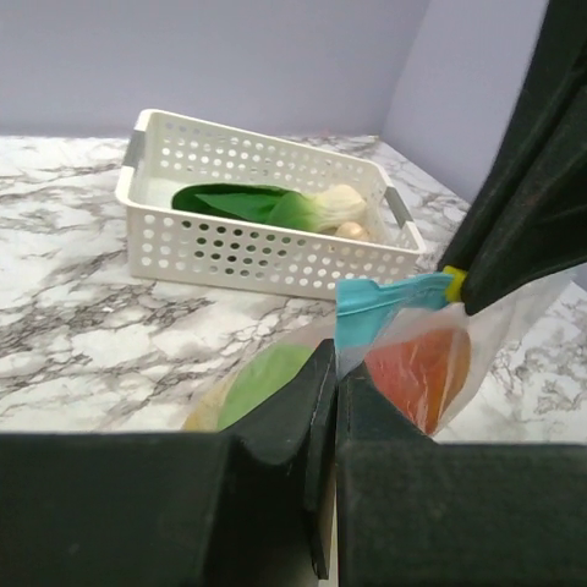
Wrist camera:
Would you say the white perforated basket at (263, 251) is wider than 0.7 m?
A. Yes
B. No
B.
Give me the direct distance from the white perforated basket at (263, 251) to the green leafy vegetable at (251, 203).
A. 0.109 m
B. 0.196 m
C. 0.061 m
C.
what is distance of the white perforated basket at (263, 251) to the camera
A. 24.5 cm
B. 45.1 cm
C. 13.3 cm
B.
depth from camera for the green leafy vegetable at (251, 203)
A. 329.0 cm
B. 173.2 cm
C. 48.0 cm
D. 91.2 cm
C.
